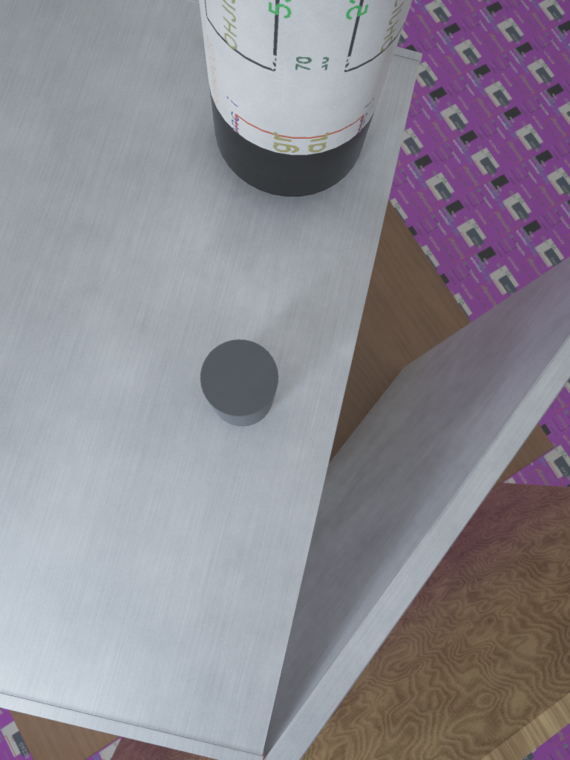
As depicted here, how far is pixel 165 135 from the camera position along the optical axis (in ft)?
0.964

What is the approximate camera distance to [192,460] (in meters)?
0.264

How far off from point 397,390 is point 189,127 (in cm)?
52.7

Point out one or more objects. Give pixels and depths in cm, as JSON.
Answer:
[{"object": "cylinder", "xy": [240, 381], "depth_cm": 21.7}]

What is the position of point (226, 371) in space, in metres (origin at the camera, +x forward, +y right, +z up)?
(0.218, -0.025, 0.004)

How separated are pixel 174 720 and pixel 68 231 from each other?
255mm

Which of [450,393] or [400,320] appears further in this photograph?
[400,320]

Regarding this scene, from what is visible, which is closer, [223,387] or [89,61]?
[223,387]

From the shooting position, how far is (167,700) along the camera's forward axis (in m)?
0.244

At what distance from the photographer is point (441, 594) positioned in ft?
2.632

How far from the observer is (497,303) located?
63.59 inches

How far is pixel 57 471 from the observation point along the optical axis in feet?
0.849

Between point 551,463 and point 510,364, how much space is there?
1.382 metres

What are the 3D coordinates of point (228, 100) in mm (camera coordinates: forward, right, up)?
(235, -26, 129)

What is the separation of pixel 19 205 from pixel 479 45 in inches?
79.03

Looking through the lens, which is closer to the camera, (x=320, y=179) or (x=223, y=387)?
(x=223, y=387)

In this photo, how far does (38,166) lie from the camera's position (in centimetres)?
28.6

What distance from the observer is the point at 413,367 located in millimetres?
776
